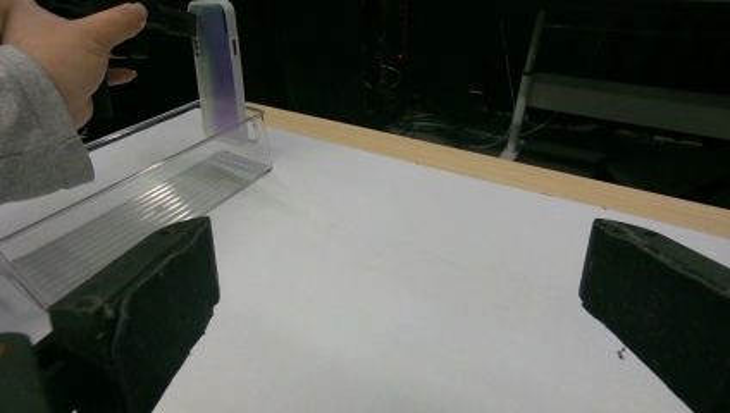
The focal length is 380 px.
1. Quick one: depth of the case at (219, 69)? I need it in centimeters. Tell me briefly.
The range from the camera to the case at (219, 69) is 39 centimeters.
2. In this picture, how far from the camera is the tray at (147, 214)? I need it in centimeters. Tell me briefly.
The distance from the camera to the tray at (147, 214) is 38 centimeters.
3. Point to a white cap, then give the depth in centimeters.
This image doesn't seem to have a white cap in it.
